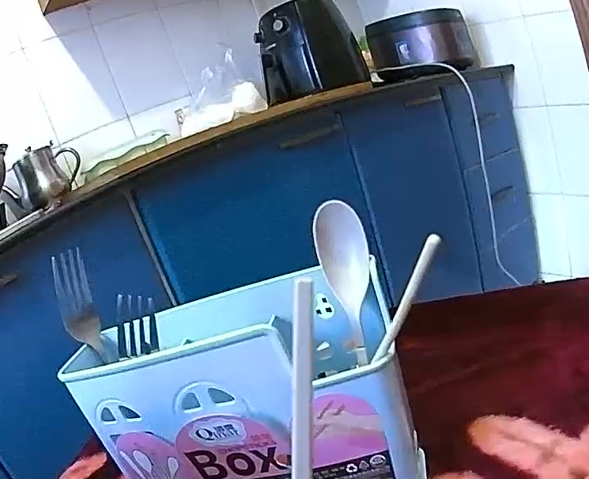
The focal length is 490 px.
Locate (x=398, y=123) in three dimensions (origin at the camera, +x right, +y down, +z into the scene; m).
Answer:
(0.235, -0.278, 1.095)

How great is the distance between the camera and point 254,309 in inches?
11.30

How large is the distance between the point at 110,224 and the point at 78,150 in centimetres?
55.8

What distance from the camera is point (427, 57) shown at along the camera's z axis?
1325 mm

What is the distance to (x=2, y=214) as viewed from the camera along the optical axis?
0.834m

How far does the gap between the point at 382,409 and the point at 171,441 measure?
0.118 metres

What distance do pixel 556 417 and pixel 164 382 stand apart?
0.252 meters

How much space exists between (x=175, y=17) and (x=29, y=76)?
1.464 ft

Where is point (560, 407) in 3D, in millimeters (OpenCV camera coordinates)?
(184, 104, 283)

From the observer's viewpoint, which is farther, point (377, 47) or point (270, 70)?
point (377, 47)

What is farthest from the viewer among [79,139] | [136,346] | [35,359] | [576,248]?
[576,248]

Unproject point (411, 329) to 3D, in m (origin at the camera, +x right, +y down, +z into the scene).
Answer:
(0.114, 0.085, 0.455)

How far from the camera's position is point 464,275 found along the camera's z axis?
1.270 m

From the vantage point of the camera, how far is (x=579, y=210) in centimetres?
139.1

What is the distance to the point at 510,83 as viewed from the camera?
4.651 feet

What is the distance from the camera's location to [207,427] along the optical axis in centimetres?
23.3

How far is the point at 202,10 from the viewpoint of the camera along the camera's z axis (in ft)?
4.417

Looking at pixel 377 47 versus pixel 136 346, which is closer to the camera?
pixel 136 346

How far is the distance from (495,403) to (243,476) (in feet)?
0.615

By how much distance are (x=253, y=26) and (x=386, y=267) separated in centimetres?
90.1

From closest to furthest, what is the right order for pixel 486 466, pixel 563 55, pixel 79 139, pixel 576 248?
pixel 486 466 < pixel 79 139 < pixel 563 55 < pixel 576 248

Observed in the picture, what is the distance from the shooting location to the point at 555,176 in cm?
142.0

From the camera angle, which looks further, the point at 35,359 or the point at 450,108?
the point at 450,108
